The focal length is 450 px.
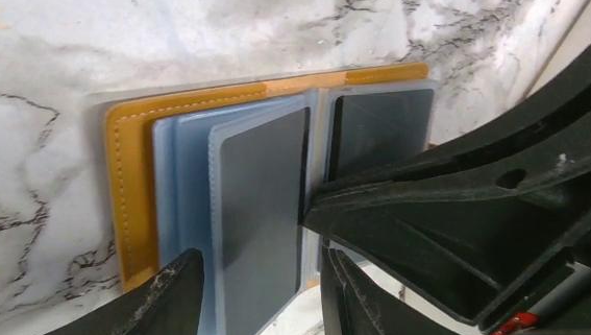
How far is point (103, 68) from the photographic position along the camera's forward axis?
0.412ft

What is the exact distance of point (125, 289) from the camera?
14.8cm

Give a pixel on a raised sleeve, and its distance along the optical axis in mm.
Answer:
[257,217], 168 mm

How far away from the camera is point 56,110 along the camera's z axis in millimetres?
121

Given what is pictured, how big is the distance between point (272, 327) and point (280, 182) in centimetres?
8.2

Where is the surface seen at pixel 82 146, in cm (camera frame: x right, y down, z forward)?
(-6.1, -0.6, 12.8)

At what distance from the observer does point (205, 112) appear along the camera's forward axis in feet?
0.477

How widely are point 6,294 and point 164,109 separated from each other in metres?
0.071

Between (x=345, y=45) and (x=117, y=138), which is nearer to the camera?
(x=117, y=138)

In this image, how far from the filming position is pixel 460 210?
161mm

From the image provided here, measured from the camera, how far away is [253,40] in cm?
15.7

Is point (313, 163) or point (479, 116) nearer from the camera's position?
point (313, 163)

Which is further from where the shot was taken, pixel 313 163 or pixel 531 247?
pixel 313 163

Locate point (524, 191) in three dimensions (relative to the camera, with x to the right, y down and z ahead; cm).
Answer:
(7.0, 0.8, 14.0)

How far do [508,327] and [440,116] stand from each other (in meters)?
0.124

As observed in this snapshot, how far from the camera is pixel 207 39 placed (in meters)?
0.145

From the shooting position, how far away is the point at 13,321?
12.8cm

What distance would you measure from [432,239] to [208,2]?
0.373 ft
